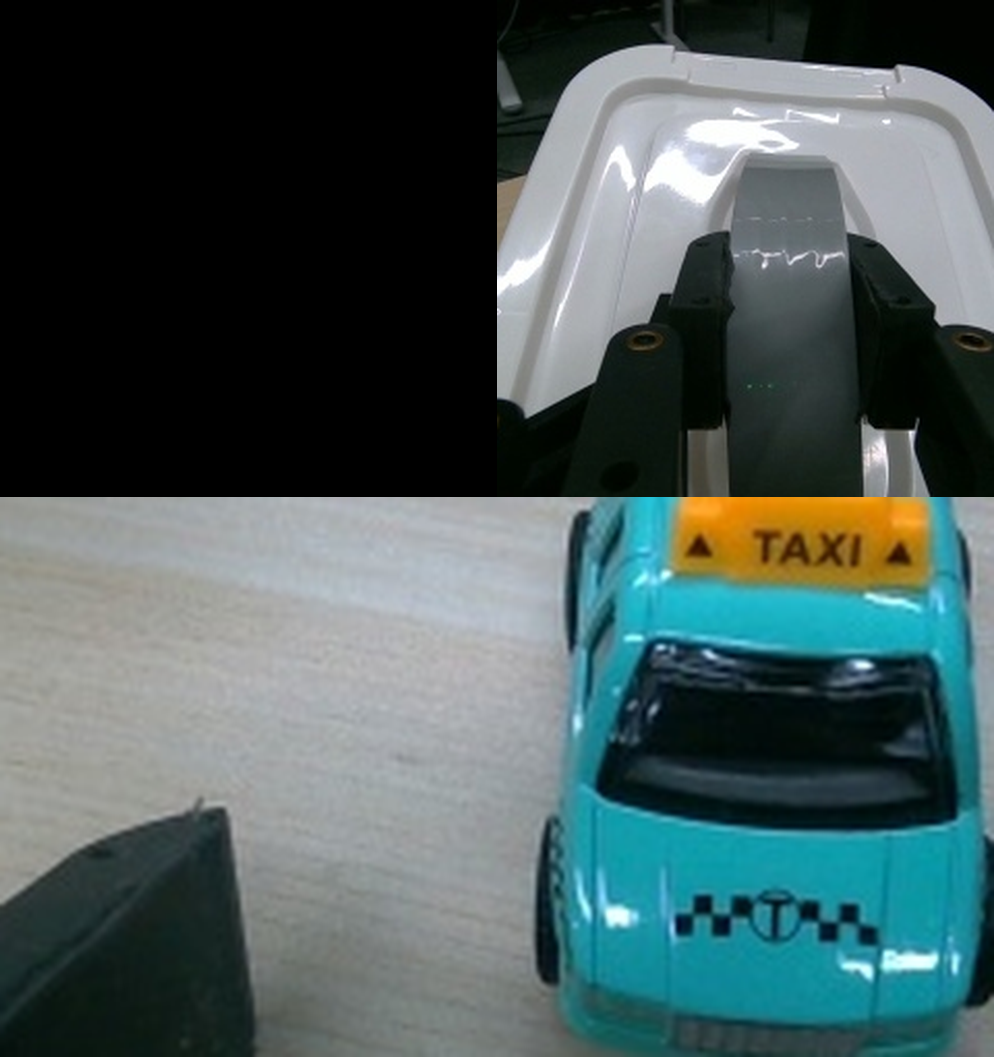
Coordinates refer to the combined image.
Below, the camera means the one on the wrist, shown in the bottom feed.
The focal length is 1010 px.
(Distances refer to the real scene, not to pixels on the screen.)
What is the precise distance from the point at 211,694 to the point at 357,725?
0.018m

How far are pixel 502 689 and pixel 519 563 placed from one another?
18 mm

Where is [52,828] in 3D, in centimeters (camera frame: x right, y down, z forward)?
(-4.7, 0.6, 11.7)

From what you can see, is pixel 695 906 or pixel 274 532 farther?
pixel 274 532

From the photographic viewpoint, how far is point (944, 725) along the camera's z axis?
7.6cm

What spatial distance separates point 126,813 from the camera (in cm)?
11.6

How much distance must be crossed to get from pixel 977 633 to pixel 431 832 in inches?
2.68

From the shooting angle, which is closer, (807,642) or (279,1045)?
(807,642)

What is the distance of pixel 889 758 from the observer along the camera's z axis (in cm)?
7.7

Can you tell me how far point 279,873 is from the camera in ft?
0.363

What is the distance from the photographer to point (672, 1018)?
79mm

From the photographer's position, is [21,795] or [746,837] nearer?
[746,837]

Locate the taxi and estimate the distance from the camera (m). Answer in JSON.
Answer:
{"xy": [765, 754], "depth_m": 0.079}

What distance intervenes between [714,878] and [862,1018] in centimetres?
1.6

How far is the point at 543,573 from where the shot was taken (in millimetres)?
125

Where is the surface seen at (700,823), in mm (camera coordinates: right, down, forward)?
(16, 4, 79)

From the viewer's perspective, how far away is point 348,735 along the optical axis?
4.63 inches

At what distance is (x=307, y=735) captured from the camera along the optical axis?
0.118m
